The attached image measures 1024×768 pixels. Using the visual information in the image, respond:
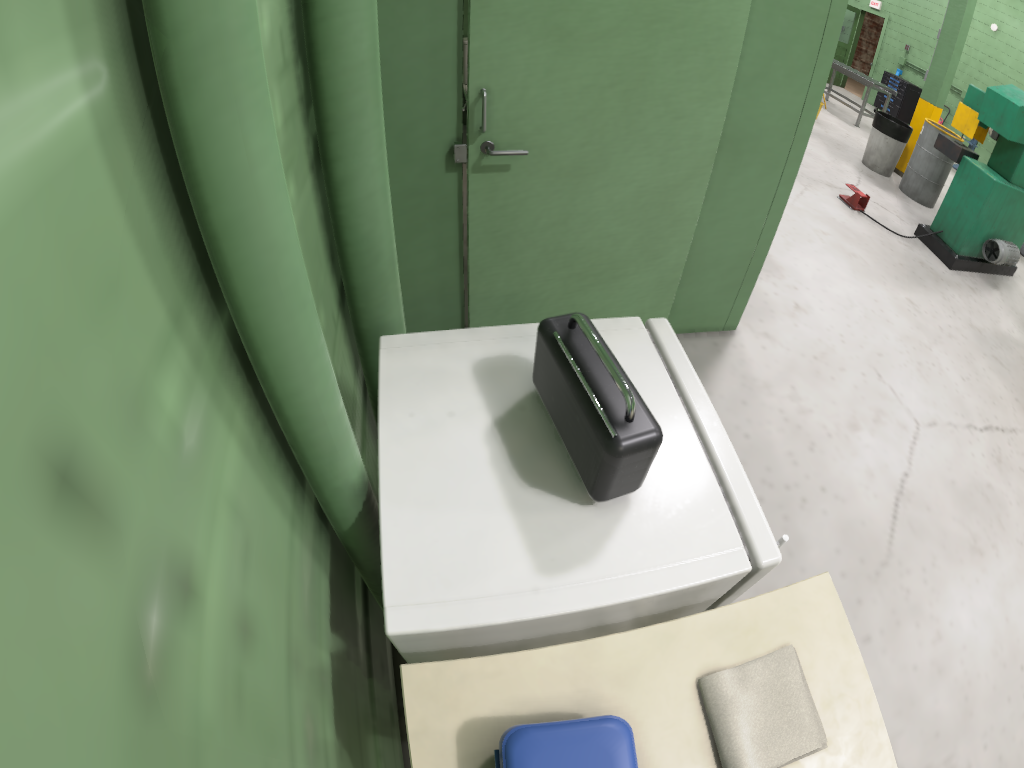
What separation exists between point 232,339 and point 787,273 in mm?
3010

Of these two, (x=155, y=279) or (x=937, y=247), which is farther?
(x=937, y=247)

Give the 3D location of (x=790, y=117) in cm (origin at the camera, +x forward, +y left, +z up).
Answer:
(148.6, -101.3, 96.9)

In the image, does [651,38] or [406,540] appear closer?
[406,540]

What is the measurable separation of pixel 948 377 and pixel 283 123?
3.288 metres

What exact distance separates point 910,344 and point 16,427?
11.178 feet

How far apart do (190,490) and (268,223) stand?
0.238 metres

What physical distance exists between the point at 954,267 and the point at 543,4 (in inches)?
162.46

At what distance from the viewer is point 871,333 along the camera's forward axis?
2389mm

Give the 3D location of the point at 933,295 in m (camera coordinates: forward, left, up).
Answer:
(2.768, -3.052, 0.641)

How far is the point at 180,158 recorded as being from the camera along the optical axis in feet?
1.068

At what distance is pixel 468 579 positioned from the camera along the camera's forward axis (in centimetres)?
63.1

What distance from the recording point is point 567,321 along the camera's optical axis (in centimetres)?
74.2

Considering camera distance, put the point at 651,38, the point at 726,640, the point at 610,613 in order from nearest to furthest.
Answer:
the point at 726,640, the point at 610,613, the point at 651,38

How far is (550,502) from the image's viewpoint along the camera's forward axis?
28.13 inches

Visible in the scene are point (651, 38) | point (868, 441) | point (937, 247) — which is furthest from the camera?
point (937, 247)

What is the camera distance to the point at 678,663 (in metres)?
0.531

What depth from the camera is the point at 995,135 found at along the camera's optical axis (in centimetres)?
253.8

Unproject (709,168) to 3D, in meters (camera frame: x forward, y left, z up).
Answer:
(1.590, -0.694, 0.757)

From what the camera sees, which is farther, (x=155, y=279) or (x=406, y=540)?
(x=406, y=540)

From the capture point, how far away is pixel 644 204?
167.5 centimetres

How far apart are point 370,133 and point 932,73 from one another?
643.1 cm

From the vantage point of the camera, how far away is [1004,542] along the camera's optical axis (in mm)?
1488
